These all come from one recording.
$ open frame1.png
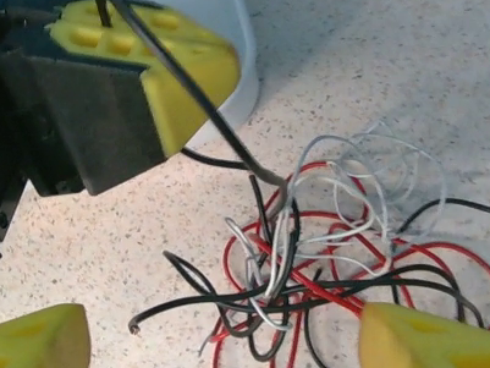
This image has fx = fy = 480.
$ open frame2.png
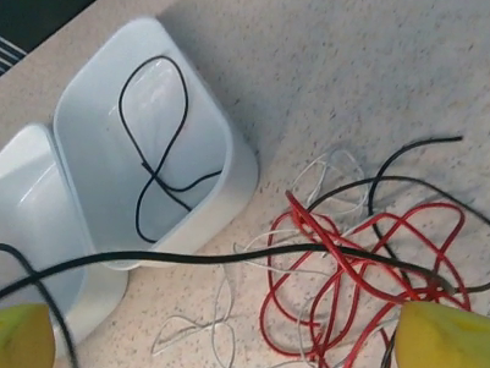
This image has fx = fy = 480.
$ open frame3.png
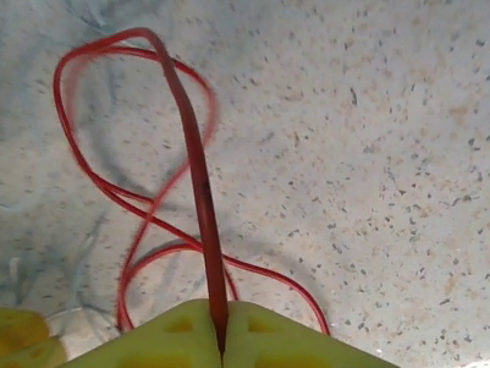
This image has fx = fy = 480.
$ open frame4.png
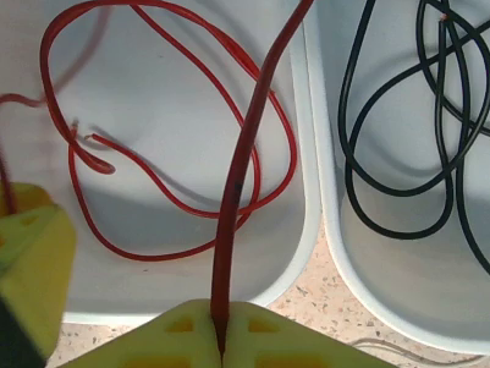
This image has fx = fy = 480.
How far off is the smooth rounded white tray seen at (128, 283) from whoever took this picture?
Its depth is about 243 millimeters.
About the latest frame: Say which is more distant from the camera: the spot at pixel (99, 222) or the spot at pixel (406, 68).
The spot at pixel (99, 222), by depth.
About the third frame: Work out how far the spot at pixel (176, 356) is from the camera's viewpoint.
The camera is 73 millimeters from the spot at pixel (176, 356).
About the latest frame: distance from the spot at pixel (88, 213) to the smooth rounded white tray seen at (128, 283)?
They're about 54 millimeters apart.
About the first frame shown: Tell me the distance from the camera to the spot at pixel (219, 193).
Its depth is about 358 millimeters.
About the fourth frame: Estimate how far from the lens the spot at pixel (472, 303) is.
192 millimeters.
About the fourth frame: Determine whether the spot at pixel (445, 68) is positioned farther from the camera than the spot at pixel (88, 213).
No.
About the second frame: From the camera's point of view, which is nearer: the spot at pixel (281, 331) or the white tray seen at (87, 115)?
The spot at pixel (281, 331), it seems.
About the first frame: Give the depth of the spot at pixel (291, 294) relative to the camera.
Approximately 316 millimeters.
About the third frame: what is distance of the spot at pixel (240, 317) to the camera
Looks like 85 millimeters.
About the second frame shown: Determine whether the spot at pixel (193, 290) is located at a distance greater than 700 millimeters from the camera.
No.
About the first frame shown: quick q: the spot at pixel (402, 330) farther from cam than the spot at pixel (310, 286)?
No.
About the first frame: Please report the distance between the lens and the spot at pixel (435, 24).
That's 349 millimeters.
